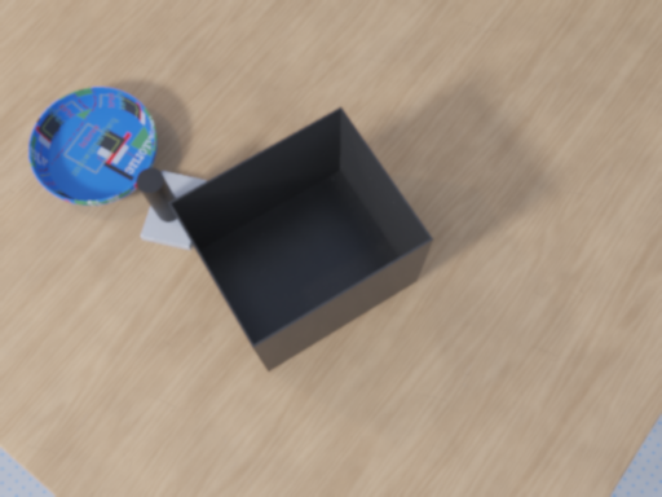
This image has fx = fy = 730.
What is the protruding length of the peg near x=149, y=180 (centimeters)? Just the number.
6
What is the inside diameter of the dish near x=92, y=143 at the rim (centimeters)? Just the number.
10
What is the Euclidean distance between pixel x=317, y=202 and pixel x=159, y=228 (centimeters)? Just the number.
13
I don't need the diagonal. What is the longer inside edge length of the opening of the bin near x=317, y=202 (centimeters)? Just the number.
14
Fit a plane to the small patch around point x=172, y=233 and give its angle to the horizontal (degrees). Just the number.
0
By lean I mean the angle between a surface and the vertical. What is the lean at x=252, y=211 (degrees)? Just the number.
1
